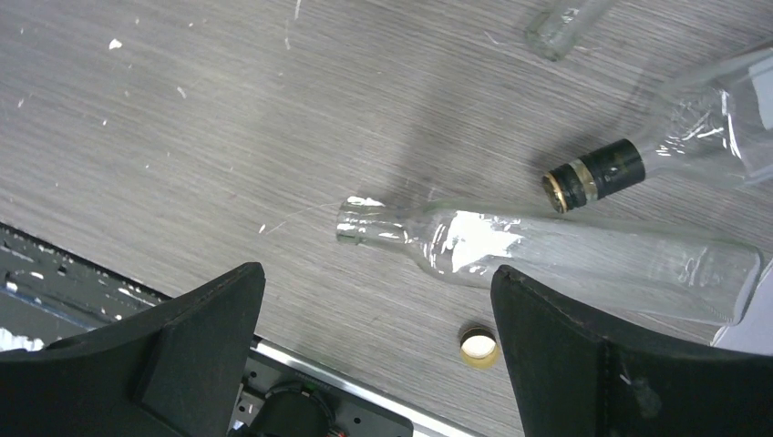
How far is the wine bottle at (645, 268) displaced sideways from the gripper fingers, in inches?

6.6 in right

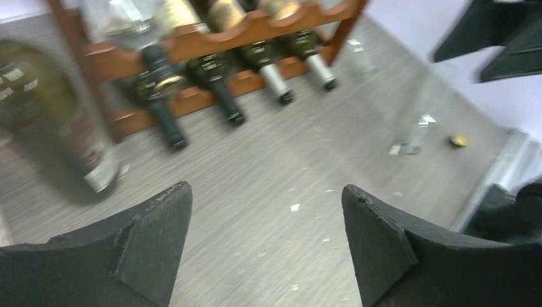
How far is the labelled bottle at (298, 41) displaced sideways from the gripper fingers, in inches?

2.0 in right

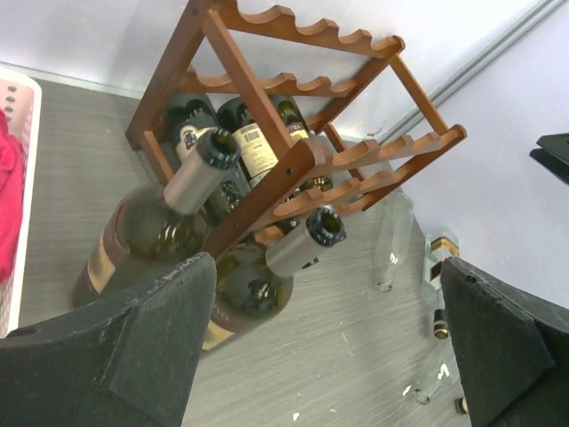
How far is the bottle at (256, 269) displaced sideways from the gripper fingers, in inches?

2.4 in left

